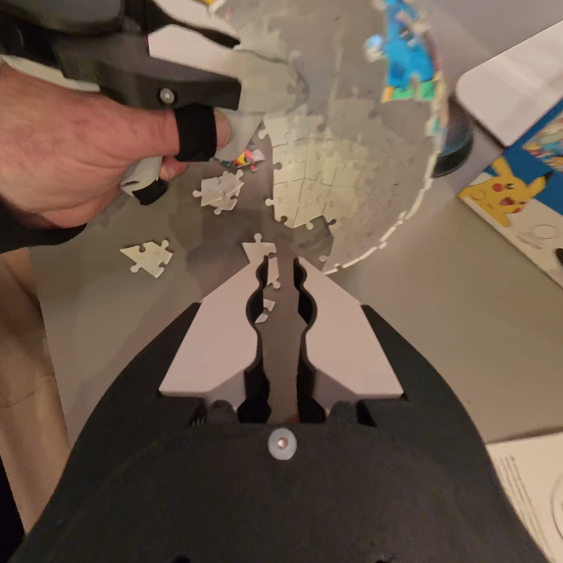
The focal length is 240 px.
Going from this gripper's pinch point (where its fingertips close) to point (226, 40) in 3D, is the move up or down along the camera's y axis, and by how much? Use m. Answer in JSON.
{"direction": "up", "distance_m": 0.117}

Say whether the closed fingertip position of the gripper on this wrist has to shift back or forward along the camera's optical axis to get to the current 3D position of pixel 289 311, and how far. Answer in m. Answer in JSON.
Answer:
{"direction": "forward", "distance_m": 0.026}

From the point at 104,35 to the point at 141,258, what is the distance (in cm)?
13.5

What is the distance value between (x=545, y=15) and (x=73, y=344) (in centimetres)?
53.0

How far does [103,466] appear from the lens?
0.049 metres

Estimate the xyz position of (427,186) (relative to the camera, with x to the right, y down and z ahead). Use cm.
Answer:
(7.0, -4.6, 11.3)

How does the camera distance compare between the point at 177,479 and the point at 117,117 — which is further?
the point at 117,117

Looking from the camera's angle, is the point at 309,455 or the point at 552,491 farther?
the point at 552,491

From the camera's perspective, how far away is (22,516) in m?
0.157

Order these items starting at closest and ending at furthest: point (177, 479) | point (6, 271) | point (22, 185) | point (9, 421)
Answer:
point (177, 479), point (22, 185), point (9, 421), point (6, 271)

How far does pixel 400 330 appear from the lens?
0.170m

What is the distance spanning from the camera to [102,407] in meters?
0.060

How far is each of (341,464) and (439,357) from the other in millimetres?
153

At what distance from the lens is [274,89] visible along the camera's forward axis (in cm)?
13.1

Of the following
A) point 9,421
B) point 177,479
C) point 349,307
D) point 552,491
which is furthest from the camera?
point 9,421

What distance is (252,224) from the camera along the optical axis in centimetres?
19.9

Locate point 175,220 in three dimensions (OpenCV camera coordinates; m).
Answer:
(-0.091, -0.053, 0.204)

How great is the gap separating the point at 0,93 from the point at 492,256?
0.298 meters

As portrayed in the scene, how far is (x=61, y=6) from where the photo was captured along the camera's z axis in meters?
0.089

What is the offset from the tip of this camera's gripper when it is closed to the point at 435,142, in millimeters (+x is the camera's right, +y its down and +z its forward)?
(64, -43, -54)

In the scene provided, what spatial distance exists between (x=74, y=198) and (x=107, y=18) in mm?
84

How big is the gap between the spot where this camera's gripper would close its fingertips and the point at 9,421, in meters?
0.237

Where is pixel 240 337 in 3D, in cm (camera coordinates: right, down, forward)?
(-1.4, 1.9, 8.0)

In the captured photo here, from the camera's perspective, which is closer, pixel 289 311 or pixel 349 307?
pixel 349 307

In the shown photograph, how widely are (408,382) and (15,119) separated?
0.185m

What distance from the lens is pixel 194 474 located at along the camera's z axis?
0.148 ft

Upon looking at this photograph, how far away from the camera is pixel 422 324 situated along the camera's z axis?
0.170 metres
